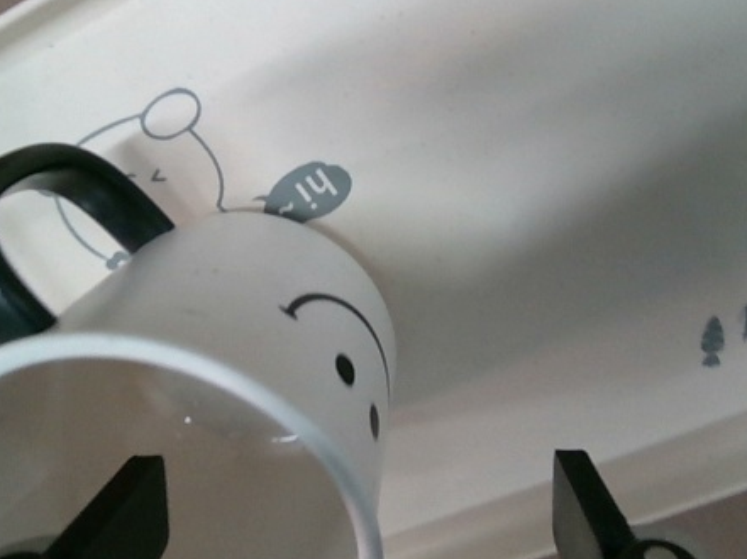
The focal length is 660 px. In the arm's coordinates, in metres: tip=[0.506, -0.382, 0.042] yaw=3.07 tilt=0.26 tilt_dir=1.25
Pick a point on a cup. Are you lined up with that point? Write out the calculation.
Cup: pixel (232, 354)
Spot straight below the gripper: (363, 467)
Error right in the picture ~ -0.018 m
Error up in the picture ~ 0.052 m
Picture right, in the arm's axes = (cos(yaw), sin(yaw)) = (cos(3.07), sin(3.07)) = (-0.997, 0.072)
Picture up, in the arm's axes = (-sin(yaw), cos(yaw)) = (-0.072, -0.997)
Move = error right * picture right + error up * picture up = -0.018 * (-0.997, 0.072) + 0.052 * (-0.072, -0.997) = (0.014, -0.053) m
New position = tip + move = (0.506, -0.382) + (0.014, -0.053) = (0.520, -0.435) m
Distance to move = sqrt(0.014**2 + (-0.053)**2) = 0.055 m
Lined up (within 0.02 m)? 0.055 >= 0.02, so no
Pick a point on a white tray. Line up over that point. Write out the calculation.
White tray: pixel (608, 58)
Spot straight below the gripper: (363, 467)
Error right in the picture ~ 0.064 m
Error up in the picture ~ 0.095 m
Picture right, in the arm's axes = (cos(yaw), sin(yaw)) = (cos(3.07), sin(3.07)) = (-0.997, 0.072)
Picture up, in the arm's axes = (-sin(yaw), cos(yaw)) = (-0.072, -0.997)
Move = error right * picture right + error up * picture up = 0.064 * (-0.997, 0.072) + 0.095 * (-0.072, -0.997) = (-0.071, -0.090) m
New position = tip + move = (0.506, -0.382) + (-0.071, -0.090) = (0.435, -0.472) m
Distance to move = sqrt((-0.071)**2 + (-0.090)**2) = 0.115 m
Already lined up (within 0.02 m)? 0.115 >= 0.02, so no
